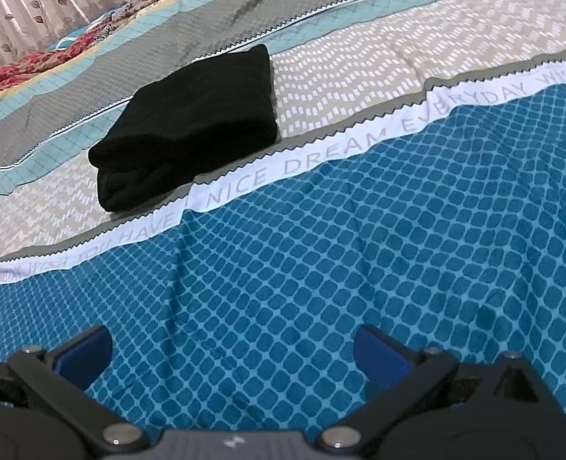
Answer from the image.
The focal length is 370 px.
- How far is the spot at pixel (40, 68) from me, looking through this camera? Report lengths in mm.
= 1020
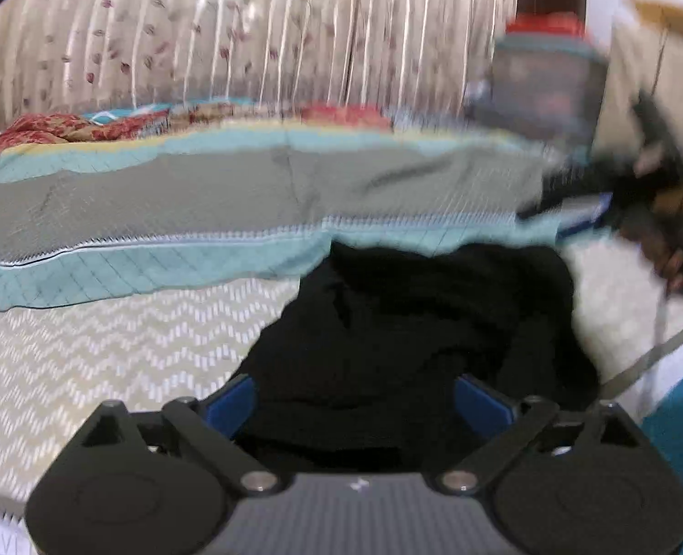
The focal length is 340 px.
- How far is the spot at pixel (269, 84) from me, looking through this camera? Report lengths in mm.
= 973
